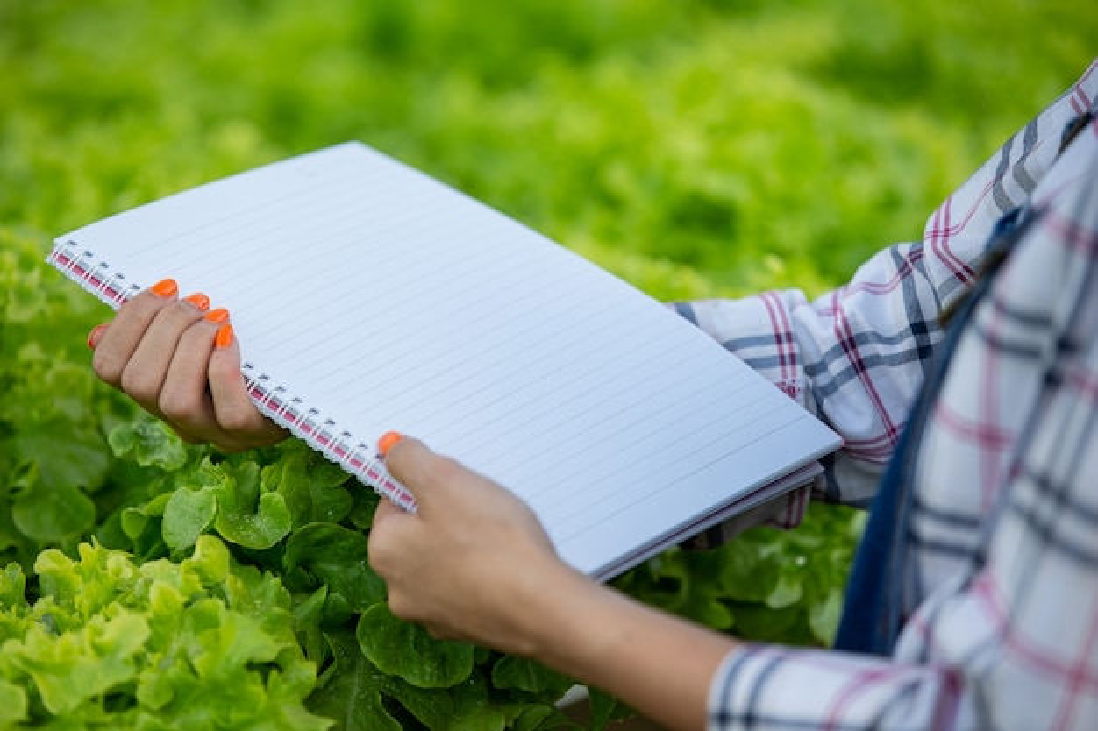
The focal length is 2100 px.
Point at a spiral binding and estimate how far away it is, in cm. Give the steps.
Pixel: (253, 381)
Edges: (57, 248), (414, 503)
Apparent span = √((414 − 57)² + (503 − 248)²) = 439 px
Real span ≈ 20.0 cm
Depth = focal length × real span ÷ apparent span = 2100 × 20.0 ÷ 439 = 95.7 cm
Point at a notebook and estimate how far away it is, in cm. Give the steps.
Pixel: (462, 346)
Edges: (69, 234), (791, 486)
Apparent span = √((791 − 69)² + (486 − 234)²) = 765 px
Real span ≈ 36.6 cm
Depth = focal length × real span ÷ apparent span = 2100 × 36.6 ÷ 765 = 100.5 cm
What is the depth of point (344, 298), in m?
1.025
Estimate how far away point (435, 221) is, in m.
1.103
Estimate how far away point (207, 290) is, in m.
1.013
